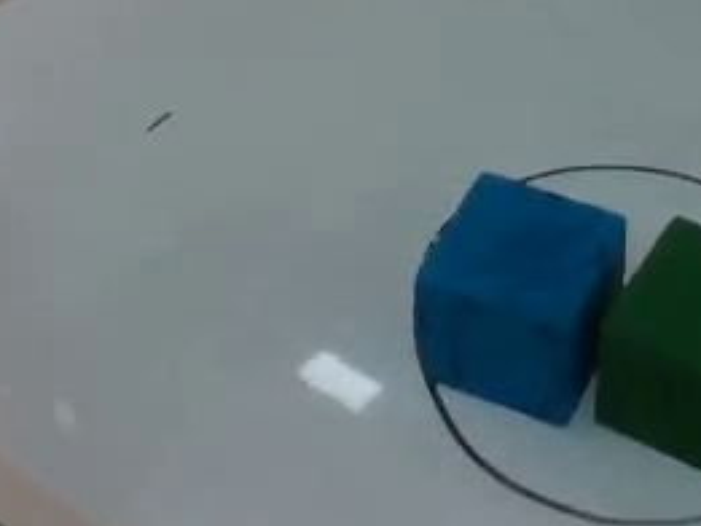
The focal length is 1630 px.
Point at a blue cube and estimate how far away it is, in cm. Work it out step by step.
Position in the image: (517, 285)
Edge pixels: (482, 398), (547, 191)
Size in the image = √((547 − 482)² + (398 − 191)²) = 217 px
Actual size ≈ 6.8 cm
Depth = focal length × actual size / size in the image = 1630 × 6.8 / 217 = 51.1 cm
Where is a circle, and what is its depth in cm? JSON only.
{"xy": [487, 433], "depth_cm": 50.6}
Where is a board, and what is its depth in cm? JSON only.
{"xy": [87, 253], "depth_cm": 56.5}
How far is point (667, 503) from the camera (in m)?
0.486
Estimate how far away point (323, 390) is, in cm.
52.0
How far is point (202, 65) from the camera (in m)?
0.634
